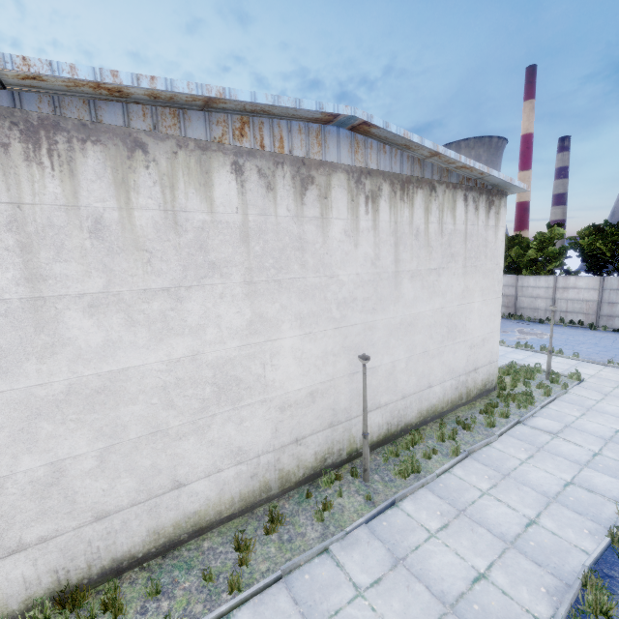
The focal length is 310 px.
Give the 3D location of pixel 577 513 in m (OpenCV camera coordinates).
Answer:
(5.88, 4.46, 6.78)

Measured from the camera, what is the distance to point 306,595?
5.34 m

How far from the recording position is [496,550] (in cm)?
600

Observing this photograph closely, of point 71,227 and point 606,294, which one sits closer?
point 71,227

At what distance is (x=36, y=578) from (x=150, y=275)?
5.35 meters

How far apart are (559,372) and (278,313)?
14517mm

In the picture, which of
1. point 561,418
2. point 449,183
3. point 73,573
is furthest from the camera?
point 561,418

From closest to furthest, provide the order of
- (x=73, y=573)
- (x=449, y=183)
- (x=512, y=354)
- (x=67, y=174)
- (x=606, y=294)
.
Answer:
(x=67, y=174) < (x=73, y=573) < (x=449, y=183) < (x=512, y=354) < (x=606, y=294)

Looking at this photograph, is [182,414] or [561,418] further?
[561,418]

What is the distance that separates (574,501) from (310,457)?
6145mm

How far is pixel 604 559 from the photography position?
18.8ft

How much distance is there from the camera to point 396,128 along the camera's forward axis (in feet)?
24.9

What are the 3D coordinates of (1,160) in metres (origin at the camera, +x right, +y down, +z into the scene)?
(-4.36, -2.12, 4.38)

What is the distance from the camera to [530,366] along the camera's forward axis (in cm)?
1527

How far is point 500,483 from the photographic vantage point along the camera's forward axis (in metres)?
7.72

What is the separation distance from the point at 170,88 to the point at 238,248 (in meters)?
2.78

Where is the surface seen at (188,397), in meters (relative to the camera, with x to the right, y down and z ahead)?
(-2.41, 1.74, 6.15)

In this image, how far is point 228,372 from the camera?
655cm

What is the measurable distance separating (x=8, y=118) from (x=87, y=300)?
2.72 meters

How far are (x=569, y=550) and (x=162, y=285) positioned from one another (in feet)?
30.2

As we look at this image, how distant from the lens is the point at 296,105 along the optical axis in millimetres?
6098

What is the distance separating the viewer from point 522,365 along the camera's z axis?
612 inches

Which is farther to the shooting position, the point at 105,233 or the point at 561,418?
the point at 561,418
